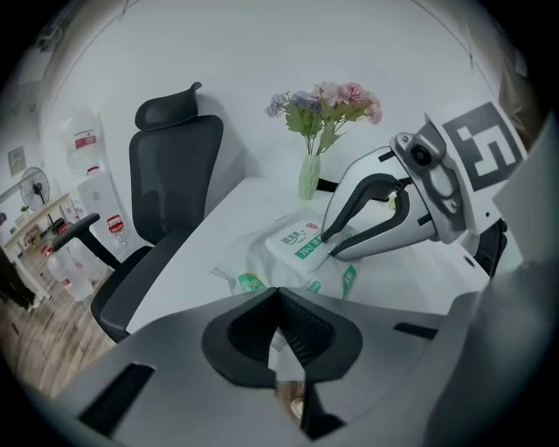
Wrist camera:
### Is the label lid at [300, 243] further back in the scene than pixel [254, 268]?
yes

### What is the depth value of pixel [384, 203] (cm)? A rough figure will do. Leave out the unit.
45

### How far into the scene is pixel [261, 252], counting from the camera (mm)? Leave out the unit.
144

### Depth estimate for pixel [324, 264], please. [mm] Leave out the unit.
131

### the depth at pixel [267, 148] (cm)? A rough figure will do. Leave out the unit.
51

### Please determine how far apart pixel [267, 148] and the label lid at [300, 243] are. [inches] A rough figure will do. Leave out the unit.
20

